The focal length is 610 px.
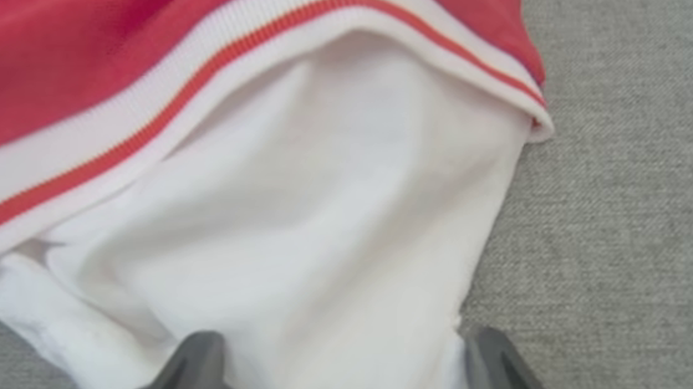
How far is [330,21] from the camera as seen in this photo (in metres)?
0.114

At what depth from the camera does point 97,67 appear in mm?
121

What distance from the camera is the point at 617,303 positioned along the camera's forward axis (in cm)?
11.0

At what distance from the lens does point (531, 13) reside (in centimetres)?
17.6

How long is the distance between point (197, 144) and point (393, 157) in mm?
36

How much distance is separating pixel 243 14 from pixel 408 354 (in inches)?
2.65

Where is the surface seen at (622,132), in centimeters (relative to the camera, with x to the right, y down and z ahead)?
(6.2, -1.4, 13.9)

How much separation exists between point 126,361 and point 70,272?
0.063 ft

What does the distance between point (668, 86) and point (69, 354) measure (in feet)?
0.472

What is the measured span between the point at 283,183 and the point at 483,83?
4.4 centimetres

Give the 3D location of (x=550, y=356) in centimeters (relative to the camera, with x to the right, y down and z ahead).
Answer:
(3.7, 2.9, 10.5)

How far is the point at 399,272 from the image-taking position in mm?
115

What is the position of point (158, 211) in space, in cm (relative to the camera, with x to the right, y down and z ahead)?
(-3.4, 0.3, 11.3)

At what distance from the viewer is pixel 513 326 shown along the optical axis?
110 mm

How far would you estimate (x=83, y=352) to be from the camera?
0.111m

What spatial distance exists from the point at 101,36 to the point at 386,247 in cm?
6.5

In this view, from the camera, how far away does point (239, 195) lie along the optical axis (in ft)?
0.373

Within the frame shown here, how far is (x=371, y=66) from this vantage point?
119 mm
